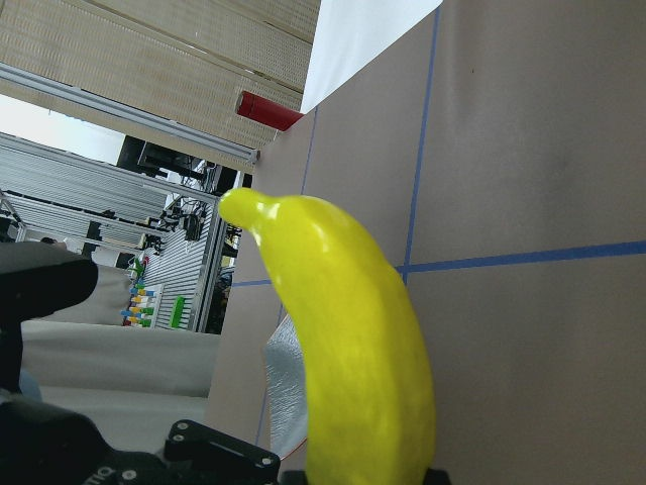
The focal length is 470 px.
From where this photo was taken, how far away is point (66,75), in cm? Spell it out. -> one hundred seventy-two centimetres
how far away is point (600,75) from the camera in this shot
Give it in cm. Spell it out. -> forty-two centimetres
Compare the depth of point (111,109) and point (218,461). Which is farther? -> point (111,109)
